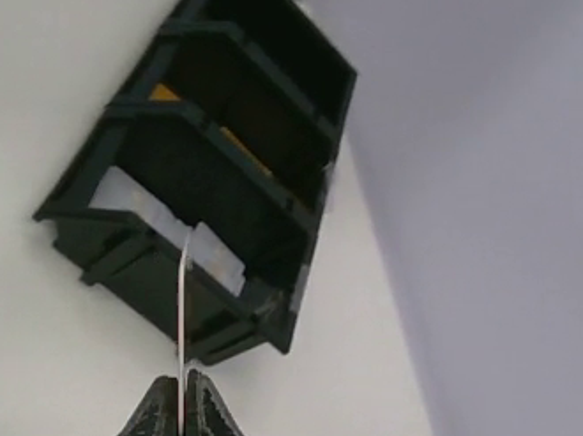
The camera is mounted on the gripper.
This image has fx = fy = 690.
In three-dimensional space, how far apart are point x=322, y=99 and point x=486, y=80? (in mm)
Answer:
163 mm
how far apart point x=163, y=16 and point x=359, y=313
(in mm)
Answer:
336 mm
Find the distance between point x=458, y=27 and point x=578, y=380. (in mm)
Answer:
369 mm
